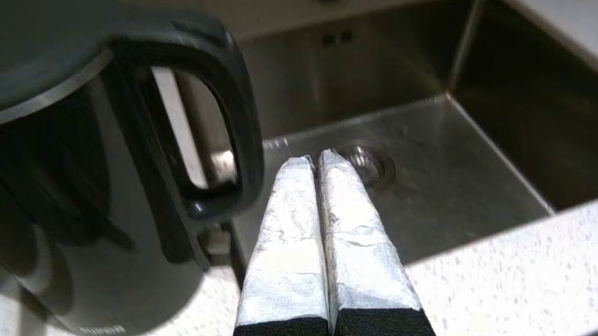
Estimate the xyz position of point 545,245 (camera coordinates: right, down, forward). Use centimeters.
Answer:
(20.9, 6.6, 37.9)

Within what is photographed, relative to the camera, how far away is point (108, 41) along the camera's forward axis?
0.196m

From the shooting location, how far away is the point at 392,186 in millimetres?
716

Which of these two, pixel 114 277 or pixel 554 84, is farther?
pixel 554 84

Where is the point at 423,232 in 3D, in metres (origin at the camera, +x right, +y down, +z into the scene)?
(0.184, 0.097, 0.662)

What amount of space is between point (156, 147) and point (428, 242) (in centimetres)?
49.8

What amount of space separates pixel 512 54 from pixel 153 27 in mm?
625

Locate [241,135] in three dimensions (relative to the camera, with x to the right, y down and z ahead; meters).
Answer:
(-0.033, -0.018, 0.255)

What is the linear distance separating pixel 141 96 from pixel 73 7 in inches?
2.03

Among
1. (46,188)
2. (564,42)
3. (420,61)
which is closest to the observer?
(46,188)

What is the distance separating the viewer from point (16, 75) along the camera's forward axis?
0.175m

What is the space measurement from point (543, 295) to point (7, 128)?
37.7 centimetres

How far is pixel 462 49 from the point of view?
0.772m

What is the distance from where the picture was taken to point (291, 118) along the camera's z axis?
74.3 cm

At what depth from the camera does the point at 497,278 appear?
36.0 centimetres

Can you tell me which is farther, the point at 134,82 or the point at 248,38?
the point at 248,38

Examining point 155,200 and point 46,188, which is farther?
point 155,200

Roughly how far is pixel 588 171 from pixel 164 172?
580 millimetres

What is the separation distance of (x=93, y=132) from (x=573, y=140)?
2.056ft

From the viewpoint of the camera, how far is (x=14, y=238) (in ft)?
0.720

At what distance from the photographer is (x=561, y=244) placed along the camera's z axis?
1.248ft

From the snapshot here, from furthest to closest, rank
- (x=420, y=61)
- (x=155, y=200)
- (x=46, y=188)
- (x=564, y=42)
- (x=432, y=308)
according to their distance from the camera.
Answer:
(x=420, y=61), (x=564, y=42), (x=432, y=308), (x=155, y=200), (x=46, y=188)

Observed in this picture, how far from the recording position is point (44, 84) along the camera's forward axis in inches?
6.93
